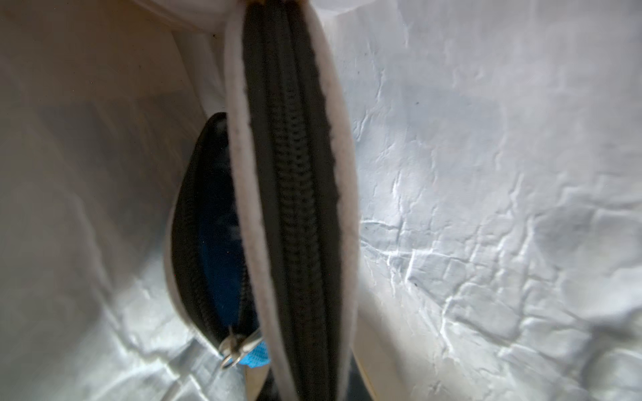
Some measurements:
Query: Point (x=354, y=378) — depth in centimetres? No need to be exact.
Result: 6
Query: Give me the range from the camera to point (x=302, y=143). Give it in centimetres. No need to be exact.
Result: 6
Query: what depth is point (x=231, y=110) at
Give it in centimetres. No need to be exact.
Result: 6
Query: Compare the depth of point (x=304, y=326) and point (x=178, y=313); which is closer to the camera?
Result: point (x=304, y=326)
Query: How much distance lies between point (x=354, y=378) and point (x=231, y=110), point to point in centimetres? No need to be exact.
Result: 8
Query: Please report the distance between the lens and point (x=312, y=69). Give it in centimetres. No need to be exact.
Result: 7
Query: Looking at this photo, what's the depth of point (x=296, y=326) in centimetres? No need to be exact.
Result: 6
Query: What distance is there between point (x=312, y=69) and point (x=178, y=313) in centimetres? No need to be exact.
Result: 10
